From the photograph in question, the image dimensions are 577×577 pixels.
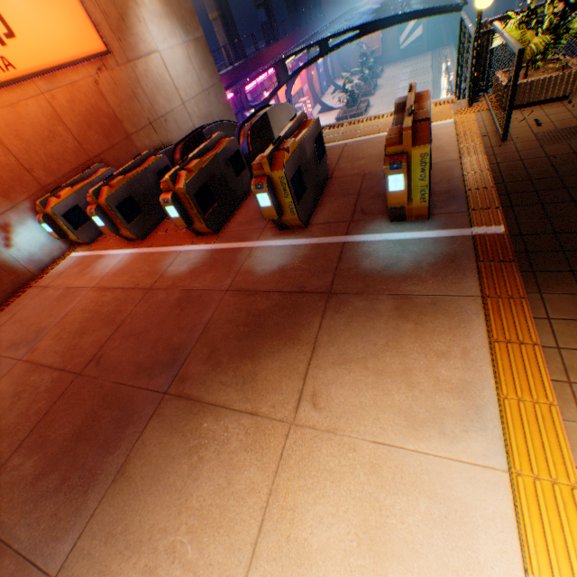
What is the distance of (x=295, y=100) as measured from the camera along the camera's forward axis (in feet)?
96.7

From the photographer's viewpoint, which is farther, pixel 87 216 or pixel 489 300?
pixel 87 216

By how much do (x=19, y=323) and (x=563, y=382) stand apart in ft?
24.6

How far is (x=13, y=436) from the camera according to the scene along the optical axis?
3307 mm

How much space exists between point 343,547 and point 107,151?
960cm

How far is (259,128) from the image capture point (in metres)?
6.49

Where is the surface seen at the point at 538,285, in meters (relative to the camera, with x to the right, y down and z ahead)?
(2.34, -0.03, 2.70)

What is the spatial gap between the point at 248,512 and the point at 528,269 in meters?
3.32

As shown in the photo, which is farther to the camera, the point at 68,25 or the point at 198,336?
the point at 68,25

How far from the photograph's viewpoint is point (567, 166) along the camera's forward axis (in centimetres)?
377

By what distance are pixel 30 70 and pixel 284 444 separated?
884cm

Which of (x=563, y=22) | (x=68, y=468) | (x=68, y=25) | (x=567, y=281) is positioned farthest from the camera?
(x=68, y=25)

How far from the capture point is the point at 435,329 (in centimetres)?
269

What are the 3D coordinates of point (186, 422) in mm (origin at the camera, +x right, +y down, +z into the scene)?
(-986, 1291, 2781)

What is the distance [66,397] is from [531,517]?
4.50 meters

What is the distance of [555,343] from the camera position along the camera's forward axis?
230 centimetres

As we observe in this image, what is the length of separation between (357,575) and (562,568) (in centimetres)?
107

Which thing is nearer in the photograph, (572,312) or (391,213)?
(572,312)

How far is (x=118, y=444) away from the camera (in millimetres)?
2828

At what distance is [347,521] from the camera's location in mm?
1909

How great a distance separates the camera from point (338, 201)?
16.0ft

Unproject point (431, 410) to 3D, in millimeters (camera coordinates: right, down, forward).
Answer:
(1102, 942, 2225)

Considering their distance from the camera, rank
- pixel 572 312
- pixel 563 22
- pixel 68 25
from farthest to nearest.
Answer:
1. pixel 68 25
2. pixel 563 22
3. pixel 572 312
